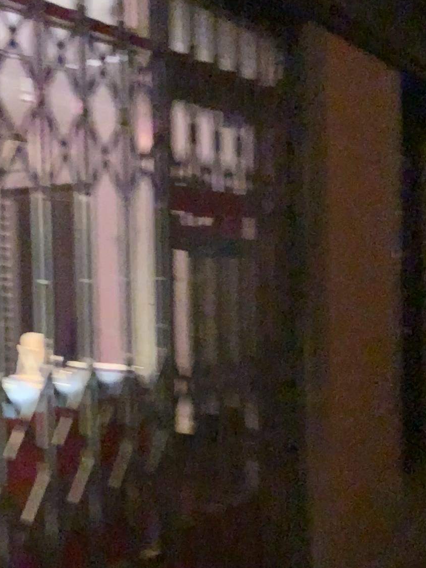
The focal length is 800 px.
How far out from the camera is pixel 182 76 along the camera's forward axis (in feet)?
8.15

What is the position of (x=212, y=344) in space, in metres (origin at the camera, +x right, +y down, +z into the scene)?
(0.00, 0.21, 2.77)

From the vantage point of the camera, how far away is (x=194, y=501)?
269cm

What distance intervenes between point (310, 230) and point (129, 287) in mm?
1079

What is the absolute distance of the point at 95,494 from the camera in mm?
2116

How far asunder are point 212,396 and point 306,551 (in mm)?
814

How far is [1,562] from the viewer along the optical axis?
6.05ft

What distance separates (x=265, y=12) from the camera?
9.45 ft

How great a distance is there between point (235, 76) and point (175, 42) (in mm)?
348

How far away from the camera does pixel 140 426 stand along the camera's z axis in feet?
7.49

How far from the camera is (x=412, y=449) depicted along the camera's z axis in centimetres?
468

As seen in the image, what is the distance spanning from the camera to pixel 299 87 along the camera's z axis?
3077 millimetres

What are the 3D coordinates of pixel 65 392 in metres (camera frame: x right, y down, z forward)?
(-0.38, 0.28, 2.04)

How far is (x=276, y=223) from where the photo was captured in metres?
2.95

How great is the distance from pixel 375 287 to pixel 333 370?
658mm

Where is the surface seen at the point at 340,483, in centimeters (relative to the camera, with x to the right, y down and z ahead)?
(54, 84, 337)
